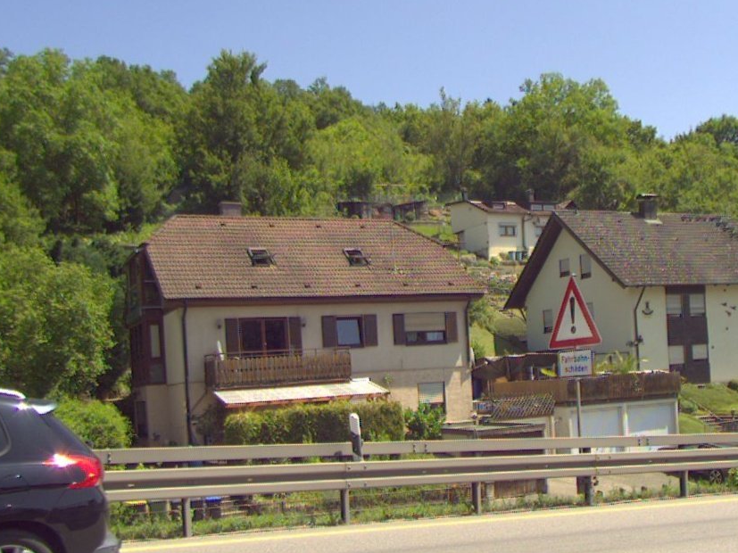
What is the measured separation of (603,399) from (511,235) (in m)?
43.6

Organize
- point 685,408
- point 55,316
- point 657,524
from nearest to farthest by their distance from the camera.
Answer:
point 657,524 → point 55,316 → point 685,408

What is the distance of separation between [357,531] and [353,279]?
26023 mm

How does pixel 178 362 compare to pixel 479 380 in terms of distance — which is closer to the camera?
pixel 178 362

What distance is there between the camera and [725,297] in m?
51.4

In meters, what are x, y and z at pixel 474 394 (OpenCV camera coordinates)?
(4.92, 5.27, 40.51)

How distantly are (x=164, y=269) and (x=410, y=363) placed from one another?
10.3 meters

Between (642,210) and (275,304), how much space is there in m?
30.5

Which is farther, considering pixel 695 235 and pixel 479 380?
pixel 695 235

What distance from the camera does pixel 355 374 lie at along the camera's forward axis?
108ft

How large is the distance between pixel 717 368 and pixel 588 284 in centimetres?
878

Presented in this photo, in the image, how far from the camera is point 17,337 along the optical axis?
3007 cm

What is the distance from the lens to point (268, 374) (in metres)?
31.3

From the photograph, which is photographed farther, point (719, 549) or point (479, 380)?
point (479, 380)

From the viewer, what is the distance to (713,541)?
839cm

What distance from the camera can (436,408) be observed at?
117 feet

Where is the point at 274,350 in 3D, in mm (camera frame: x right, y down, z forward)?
(-4215, 3176, 39034)

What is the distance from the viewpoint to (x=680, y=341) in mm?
49663

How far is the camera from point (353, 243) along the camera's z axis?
123 ft

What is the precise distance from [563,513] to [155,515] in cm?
588

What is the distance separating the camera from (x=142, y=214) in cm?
7744

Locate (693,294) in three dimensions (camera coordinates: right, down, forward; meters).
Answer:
(18.71, 1.02, 50.55)

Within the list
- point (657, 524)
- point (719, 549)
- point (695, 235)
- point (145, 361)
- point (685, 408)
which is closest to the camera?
point (719, 549)
